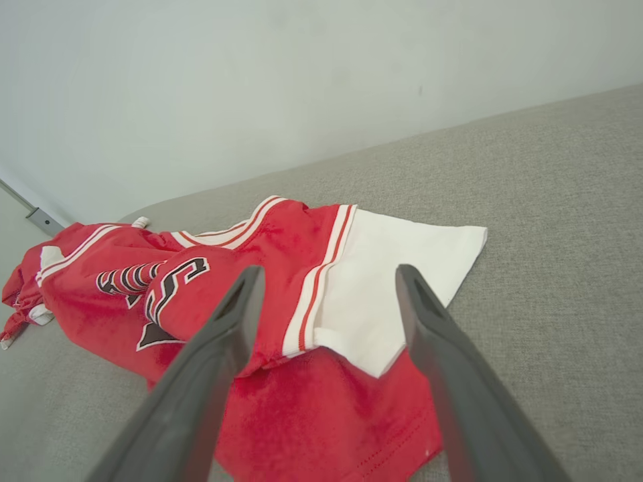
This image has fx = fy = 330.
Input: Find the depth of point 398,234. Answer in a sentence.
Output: It's 244 mm away.
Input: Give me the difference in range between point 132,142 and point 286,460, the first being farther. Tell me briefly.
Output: Roughly 534 mm farther from the camera.
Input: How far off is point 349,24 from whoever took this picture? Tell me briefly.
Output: Roughly 430 mm.
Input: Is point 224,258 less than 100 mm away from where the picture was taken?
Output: nope
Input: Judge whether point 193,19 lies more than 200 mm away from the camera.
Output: yep
